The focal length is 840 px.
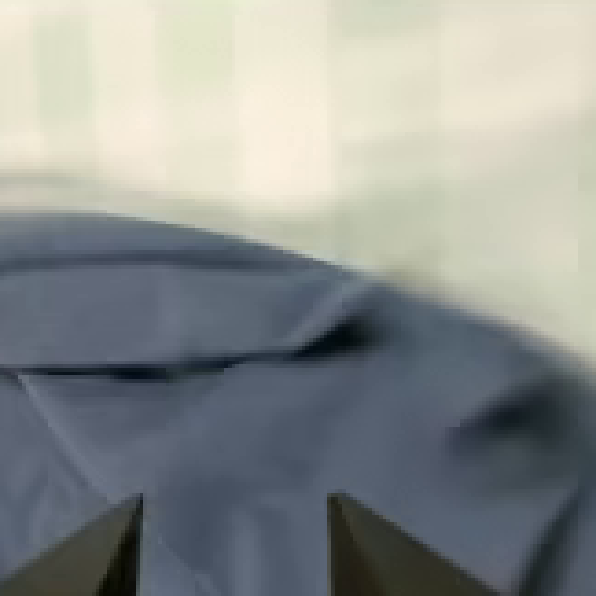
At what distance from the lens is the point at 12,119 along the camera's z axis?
38.4 cm

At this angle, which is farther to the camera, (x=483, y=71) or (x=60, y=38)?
(x=60, y=38)

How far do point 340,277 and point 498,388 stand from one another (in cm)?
6.3

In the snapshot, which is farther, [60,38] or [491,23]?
[60,38]

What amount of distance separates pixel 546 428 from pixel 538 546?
0.03 m

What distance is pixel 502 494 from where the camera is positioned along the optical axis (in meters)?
0.25

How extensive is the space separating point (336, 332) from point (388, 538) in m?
0.12

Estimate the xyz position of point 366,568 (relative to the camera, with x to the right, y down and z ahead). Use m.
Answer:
(0.013, 0.052, 0.160)

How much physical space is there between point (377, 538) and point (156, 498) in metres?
0.17

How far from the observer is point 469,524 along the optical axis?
0.26 metres

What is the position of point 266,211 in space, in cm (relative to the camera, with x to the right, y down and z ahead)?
(-1.1, -3.0, 29.8)

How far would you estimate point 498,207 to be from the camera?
24.3 cm

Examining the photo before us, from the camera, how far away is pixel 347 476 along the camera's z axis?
0.921ft

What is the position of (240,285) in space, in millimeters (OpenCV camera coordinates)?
(-21, -5, 304)

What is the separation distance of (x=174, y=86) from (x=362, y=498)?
164mm

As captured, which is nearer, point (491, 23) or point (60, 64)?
point (491, 23)

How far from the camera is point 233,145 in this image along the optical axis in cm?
30.2

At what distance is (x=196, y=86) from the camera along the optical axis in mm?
308

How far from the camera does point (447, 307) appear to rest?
258 millimetres

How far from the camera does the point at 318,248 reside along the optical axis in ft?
0.94

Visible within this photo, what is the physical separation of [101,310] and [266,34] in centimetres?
12.9
